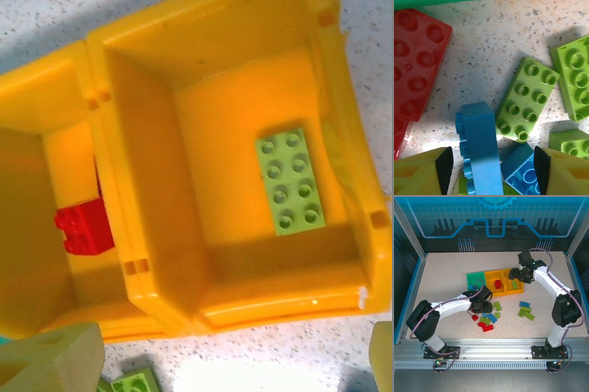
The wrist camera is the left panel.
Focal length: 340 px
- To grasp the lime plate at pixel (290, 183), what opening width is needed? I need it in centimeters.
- approx. 3.1 cm
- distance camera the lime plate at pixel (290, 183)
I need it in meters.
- approx. 0.215 m
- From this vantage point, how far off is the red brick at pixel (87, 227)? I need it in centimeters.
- approx. 19.7 cm
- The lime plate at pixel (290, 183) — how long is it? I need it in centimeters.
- approx. 6.4 cm
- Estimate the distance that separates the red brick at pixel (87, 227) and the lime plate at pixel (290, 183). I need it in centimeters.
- approx. 12.6 cm
